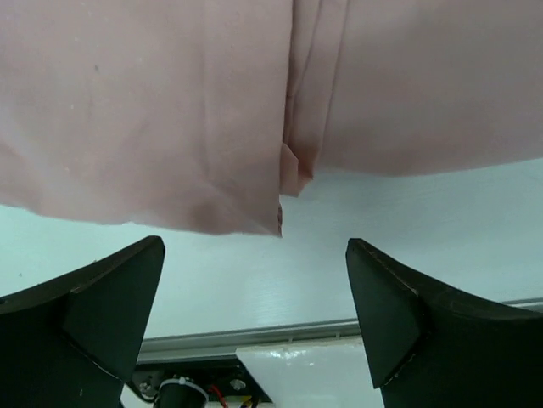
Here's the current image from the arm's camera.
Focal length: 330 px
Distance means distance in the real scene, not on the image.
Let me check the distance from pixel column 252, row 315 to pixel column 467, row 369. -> 295 mm
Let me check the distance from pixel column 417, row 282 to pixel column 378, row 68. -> 105 mm
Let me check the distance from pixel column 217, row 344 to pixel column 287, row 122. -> 304 mm
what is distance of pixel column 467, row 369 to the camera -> 62 mm
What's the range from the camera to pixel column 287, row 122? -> 170 mm
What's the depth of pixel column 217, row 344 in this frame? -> 387 mm
